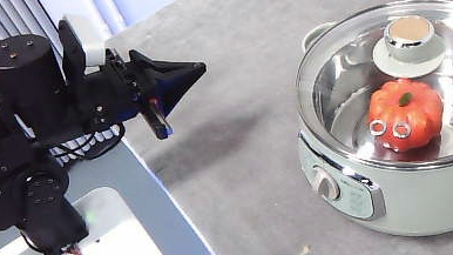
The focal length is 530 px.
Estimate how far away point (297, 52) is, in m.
0.799
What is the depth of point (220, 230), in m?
0.626
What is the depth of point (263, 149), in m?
0.693
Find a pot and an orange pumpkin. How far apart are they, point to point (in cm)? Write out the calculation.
Pot: pixel (431, 189), depth ≈ 48.8 cm
Orange pumpkin: pixel (405, 116), depth ≈ 55.2 cm
Offset across the image ≈ 7.4 cm
Depth offset = 55.2 − 48.8 = 6.4 cm
Total distance = √(offset across the image² + depth offset²) = √(7.4² + 6.4²) = 9.8 cm
